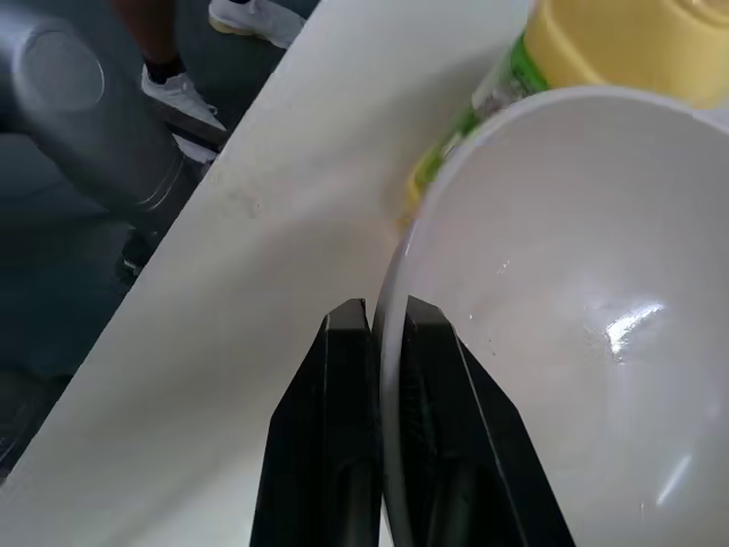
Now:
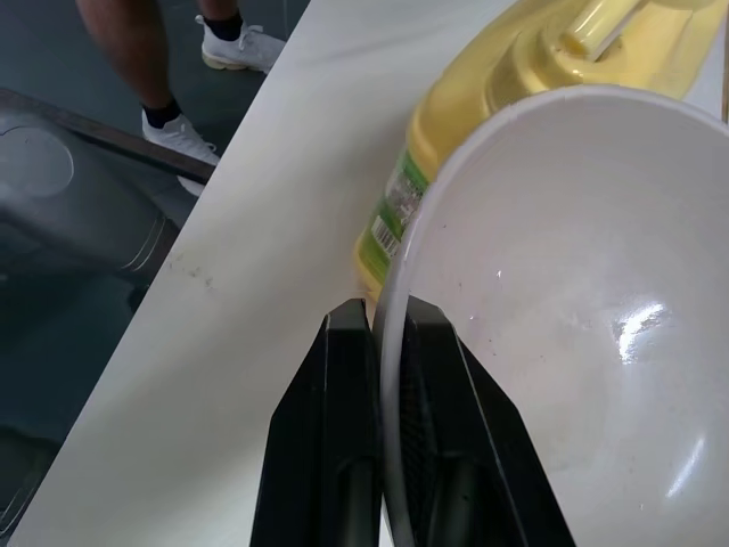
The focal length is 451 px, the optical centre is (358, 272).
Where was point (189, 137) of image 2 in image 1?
[190, 97]
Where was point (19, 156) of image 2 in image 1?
[49, 64]
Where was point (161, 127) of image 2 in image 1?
[162, 82]
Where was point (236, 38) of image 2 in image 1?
[246, 1]
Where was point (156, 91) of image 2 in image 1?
[163, 43]
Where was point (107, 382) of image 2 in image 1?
[149, 298]
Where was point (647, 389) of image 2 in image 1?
out of view
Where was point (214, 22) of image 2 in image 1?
out of view
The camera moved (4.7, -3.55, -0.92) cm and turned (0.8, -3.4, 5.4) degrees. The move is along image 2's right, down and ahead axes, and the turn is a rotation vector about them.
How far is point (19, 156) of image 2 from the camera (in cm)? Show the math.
In image 1: (49, 64)
Lens distortion: small
Without the rotation = (49, 64) rotated by (-0.8, 3.4, -5.4) degrees = (72, 107)
Disparity in x = 72 - 19 = 53 px
Pixels from centre = 72 - 358 = -286 px
Depth = (focal length * move right - pixels from centre * move ahead) / disparity = (451 * 4.7 - (-286) * (-0.92)) / 53 = (2119.7 - 263.12) / 53 = 1856.58 / 53 = 35.0 cm
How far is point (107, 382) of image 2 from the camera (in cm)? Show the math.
In image 1: (149, 298)
Lens distortion: small
Without the rotation = (149, 298) rotated by (-0.8, 3.4, -5.4) degrees = (184, 321)
Disparity in x = 184 - 107 = 77 px
Pixels from centre = 184 - 358 = -174 px
Depth = (focal length * move right - pixels from centre * move ahead) / disparity = (451 * 4.7 - (-174) * (-0.92)) / 77 = (2119.7 - 160.08) / 77 = 1959.62 / 77 = 25.4 cm
